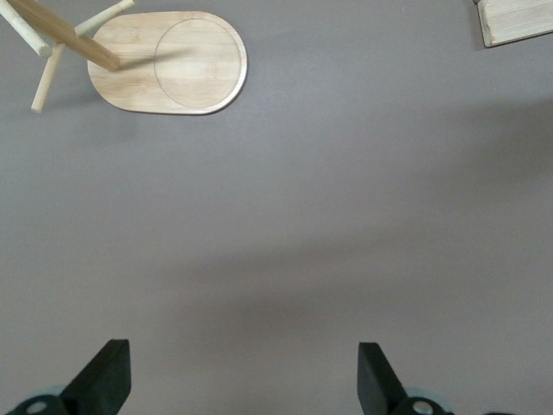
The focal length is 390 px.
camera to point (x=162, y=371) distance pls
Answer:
Around 23.2 inches.
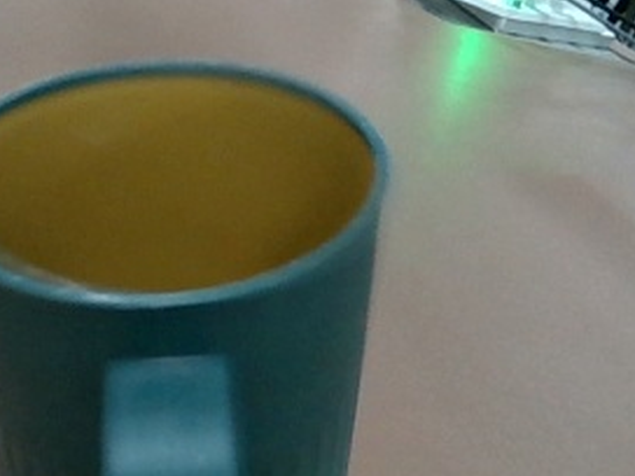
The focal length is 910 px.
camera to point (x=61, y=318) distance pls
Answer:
Around 5.4 inches.
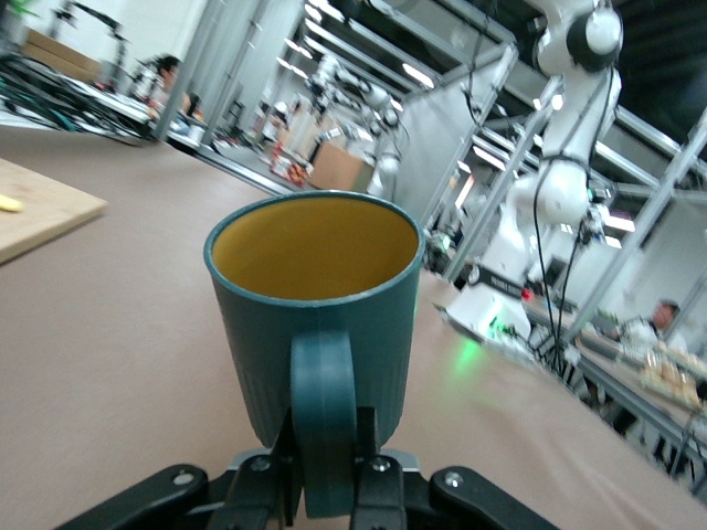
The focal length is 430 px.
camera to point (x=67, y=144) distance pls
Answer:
Around 32.8 inches.
